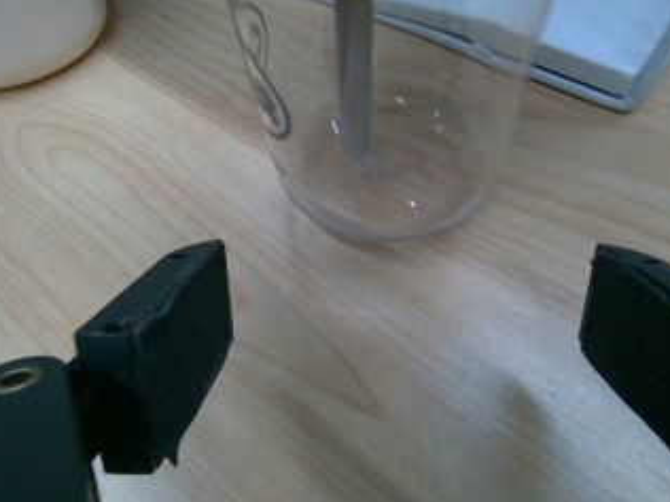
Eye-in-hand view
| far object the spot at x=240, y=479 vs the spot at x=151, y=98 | the spot at x=151, y=98 |
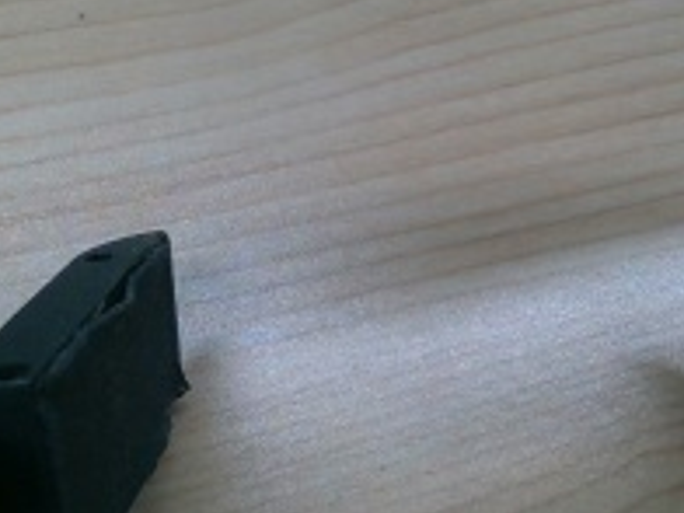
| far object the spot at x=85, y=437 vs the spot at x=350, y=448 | the spot at x=350, y=448 |
